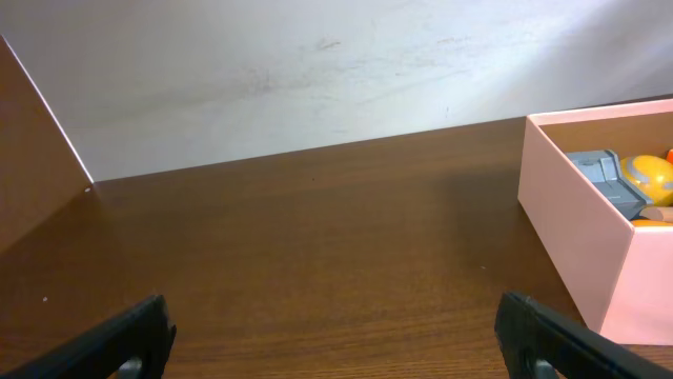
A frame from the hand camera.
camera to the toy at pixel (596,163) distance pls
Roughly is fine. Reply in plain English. The range from the camera to the toy at pixel (596,163) is 299 mm.
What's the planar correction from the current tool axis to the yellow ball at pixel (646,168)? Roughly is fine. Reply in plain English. The in-plane displacement from the gripper axis to the yellow ball at pixel (646,168) amounts to 283 mm to the right and 47 mm down.
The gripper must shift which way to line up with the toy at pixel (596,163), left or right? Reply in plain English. Compared with the jaws, the toy at pixel (596,163) is off to the right.
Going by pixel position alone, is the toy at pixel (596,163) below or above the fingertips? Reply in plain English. The toy at pixel (596,163) appears above the fingertips in the photo.
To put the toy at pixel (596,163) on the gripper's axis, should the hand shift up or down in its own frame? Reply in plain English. In the end effector's frame, pointing straight at the toy at pixel (596,163) requires the gripper to move down.
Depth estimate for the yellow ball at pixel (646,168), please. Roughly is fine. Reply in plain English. Looking through the camera, the yellow ball at pixel (646,168) is about 310 mm away.
